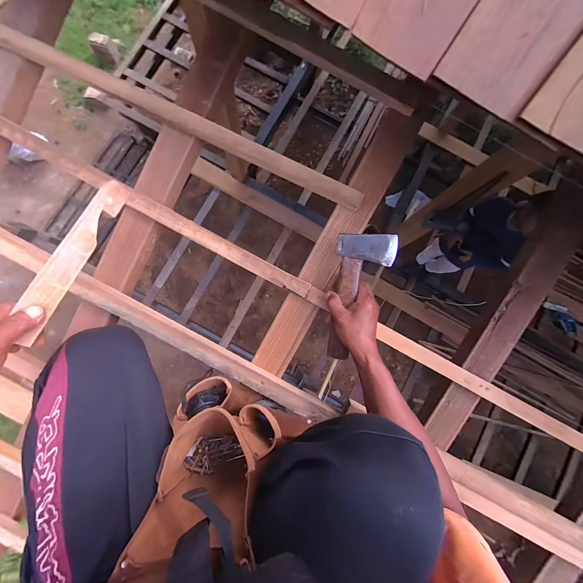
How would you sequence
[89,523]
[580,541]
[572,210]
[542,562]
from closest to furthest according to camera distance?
[89,523] < [572,210] < [580,541] < [542,562]

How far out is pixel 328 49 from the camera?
19.16 inches

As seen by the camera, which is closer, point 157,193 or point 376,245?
point 376,245

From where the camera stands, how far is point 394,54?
24.6 cm

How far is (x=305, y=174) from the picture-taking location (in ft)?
1.68

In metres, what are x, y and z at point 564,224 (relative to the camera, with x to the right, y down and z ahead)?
(0.453, -0.110, 0.457)

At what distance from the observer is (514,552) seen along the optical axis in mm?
640

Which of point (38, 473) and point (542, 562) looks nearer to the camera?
point (38, 473)

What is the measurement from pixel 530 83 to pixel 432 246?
8.081 feet

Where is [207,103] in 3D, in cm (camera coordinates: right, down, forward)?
(-16.0, -35.7, 52.4)

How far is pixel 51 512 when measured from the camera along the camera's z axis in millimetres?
337

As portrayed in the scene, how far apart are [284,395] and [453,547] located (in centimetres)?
32.3

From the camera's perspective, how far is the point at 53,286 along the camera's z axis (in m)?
0.35

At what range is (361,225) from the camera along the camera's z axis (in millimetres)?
534

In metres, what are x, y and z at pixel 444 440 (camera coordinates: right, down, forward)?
(0.319, 0.311, 0.574)

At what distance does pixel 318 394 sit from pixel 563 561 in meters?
2.16

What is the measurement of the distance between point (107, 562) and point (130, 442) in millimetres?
126

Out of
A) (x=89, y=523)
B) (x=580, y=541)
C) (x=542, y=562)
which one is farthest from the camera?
(x=542, y=562)

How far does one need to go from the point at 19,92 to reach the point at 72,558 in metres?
0.80

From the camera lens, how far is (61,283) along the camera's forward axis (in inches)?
14.06

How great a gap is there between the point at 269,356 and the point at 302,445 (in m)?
0.30

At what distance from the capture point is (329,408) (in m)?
0.55

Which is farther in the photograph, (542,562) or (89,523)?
(542,562)
